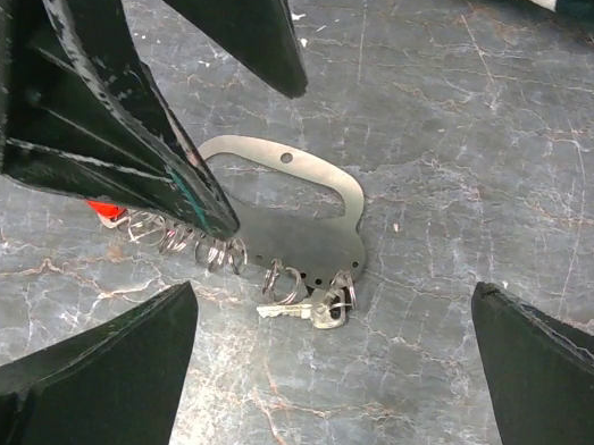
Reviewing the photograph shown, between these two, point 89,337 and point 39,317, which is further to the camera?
point 39,317

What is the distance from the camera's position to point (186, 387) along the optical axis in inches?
11.26

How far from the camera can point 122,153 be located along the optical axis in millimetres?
162

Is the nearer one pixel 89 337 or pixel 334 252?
pixel 89 337

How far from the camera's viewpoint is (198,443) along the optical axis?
27.4 centimetres

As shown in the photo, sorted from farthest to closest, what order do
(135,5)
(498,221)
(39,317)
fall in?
(135,5) > (39,317) > (498,221)

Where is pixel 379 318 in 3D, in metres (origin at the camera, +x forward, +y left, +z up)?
(0.282, -0.049, -0.056)

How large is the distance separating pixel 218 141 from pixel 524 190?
0.665ft

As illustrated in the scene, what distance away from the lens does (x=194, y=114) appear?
1.163 feet

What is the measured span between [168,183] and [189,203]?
11 mm

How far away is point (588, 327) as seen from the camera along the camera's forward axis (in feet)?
0.854

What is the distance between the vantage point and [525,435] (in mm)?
104

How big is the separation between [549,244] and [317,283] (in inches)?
5.53

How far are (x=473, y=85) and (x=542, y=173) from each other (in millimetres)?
77

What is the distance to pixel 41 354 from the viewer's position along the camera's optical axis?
9.5cm

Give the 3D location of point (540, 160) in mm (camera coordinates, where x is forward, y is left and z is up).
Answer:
(300, -154, 39)

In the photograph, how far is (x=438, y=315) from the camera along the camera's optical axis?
0.277 metres

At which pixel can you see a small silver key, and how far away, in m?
[302, 309], 0.290 m
